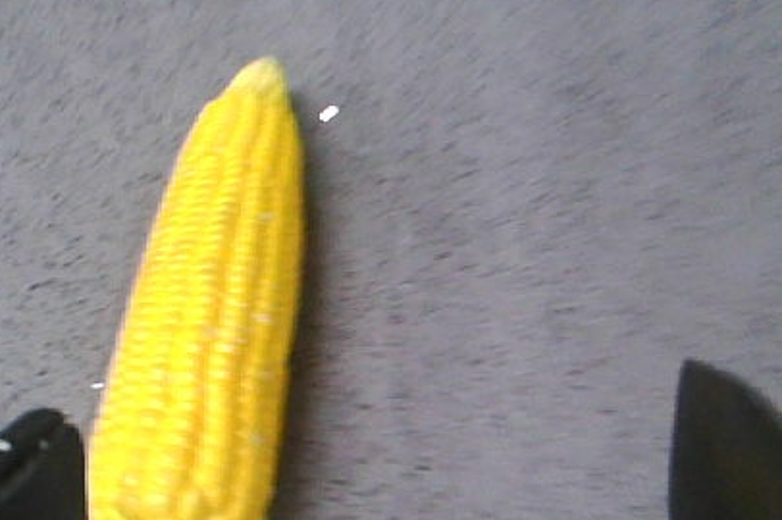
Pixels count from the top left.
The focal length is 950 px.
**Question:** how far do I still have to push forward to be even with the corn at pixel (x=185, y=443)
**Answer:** 9.8cm

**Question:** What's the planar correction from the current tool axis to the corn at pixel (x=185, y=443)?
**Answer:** 4.7cm left and 6.3cm down

